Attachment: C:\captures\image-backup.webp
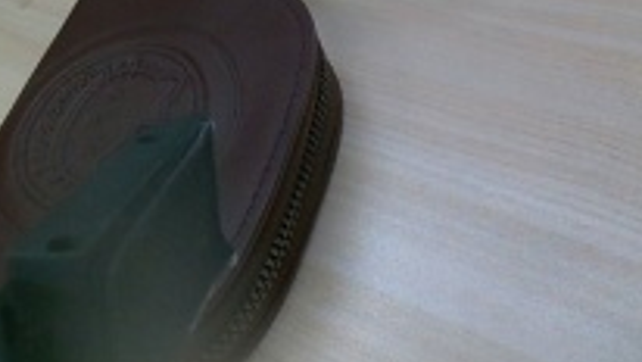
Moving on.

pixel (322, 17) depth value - 20 cm
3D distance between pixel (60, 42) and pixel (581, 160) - 14 cm
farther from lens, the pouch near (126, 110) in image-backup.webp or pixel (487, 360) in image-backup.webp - the pouch near (126, 110) in image-backup.webp
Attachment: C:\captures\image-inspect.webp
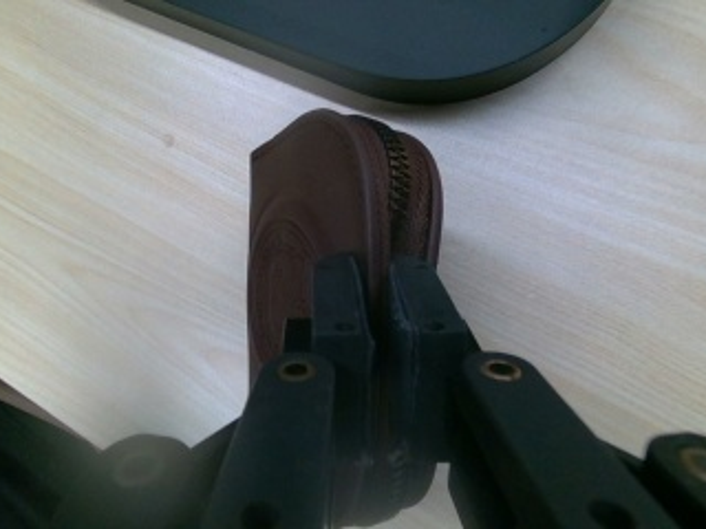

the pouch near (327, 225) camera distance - 13 cm
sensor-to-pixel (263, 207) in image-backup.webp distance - 14 cm
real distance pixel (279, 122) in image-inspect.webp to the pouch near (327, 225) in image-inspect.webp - 9 cm
